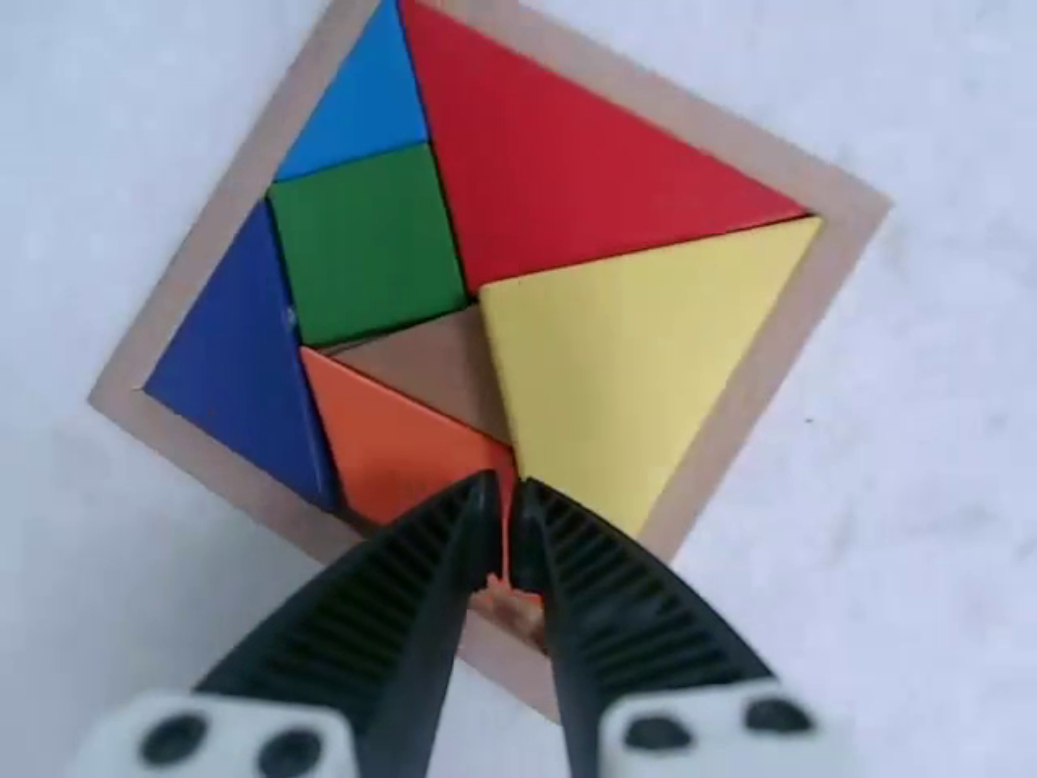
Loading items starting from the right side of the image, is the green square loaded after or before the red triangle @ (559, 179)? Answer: after
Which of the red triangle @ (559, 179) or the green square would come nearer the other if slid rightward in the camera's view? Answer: the green square
